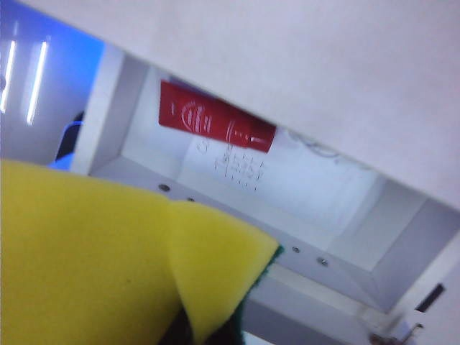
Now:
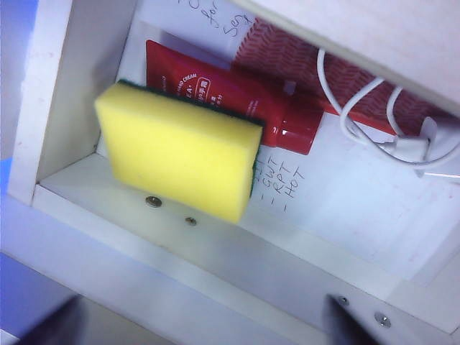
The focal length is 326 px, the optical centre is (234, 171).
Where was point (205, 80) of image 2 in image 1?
[200, 106]
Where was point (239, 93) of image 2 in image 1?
[223, 115]
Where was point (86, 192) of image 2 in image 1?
[121, 182]
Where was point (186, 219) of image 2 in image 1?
[187, 198]
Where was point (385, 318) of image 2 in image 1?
[324, 260]
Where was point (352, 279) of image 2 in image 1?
[302, 237]
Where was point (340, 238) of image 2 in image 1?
[292, 208]
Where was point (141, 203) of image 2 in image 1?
[157, 188]
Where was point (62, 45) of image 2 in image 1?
[112, 88]
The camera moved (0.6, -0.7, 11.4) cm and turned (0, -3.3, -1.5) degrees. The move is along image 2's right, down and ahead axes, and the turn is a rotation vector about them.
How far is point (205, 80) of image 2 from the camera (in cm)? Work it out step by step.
Same point in image 1: (200, 106)
Lens distortion: small
Without the rotation = (200, 106) rotated by (0, 3.3, 1.5) degrees = (221, 106)
Shift in y = 106 - 80 = 26 px
Pixels from centre = 106 - 171 = -65 px
Depth = (focal length * move down - pixels from centre * move ahead) / shift = (326 * (-0.7) - (-65) * 11.4) / 26 = (-228.2 - (-741)) / 26 = 512.8 / 26 = 19.7 cm
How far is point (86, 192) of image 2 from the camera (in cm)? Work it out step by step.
Same point in image 1: (121, 182)
Lens distortion: small
Without the rotation = (121, 182) rotated by (0, 3.3, 1.5) degrees = (141, 179)
Shift in x = 141 - 86 = 55 px
Pixels from centre = 141 - 234 = -93 px
Depth = (focal length * move right - pixels from centre * move ahead) / shift = (326 * 0.6 - (-93) * 11.4) / 55 = (195.6 - (-1060.2)) / 55 = 1255.8 / 55 = 22.8 cm
